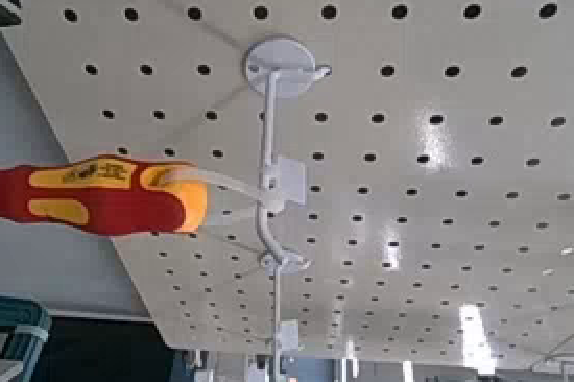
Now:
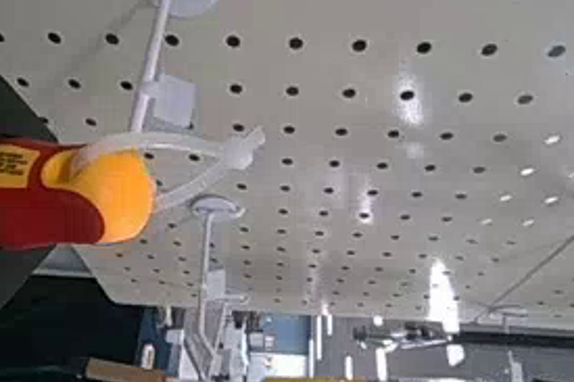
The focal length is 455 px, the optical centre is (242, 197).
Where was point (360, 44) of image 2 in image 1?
[436, 119]
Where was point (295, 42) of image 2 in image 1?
[377, 117]
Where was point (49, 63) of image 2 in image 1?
[150, 135]
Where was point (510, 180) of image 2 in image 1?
[572, 235]
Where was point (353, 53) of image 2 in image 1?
[430, 126]
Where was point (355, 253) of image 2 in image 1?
[414, 302]
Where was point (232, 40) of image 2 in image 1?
[320, 116]
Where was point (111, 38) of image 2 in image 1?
[211, 114]
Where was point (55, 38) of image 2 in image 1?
[159, 115]
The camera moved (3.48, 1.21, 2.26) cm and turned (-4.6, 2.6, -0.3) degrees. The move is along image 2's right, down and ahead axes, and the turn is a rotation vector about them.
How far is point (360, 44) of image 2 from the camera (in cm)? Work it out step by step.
In image 1: (436, 119)
Lens distortion: small
With the camera's turn undone = (436, 119) rotated by (4.6, -2.6, 0.3) degrees = (416, 84)
Shift in x = 416 - 360 = 56 px
Pixels from centre = 416 - 242 = 174 px
Depth = (focal length × move right - pixels from centre × move ahead) / shift = (455 × 3.48 - 174 × 2.26) / 56 = (1583.4 - 393.24) / 56 = 1190.16 / 56 = 21.3 cm
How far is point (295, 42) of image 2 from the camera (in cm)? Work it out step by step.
In image 1: (377, 117)
Lens distortion: small
With the camera's turn undone = (377, 117) rotated by (4.6, -2.6, 0.3) degrees = (357, 81)
Shift in x = 357 - 295 = 62 px
Pixels from centre = 357 - 242 = 115 px
Depth = (focal length × move right - pixels from centre × move ahead) / shift = (455 × 3.48 - 115 × 2.26) / 62 = (1583.4 - 259.9) / 62 = 1323.5 / 62 = 21.3 cm
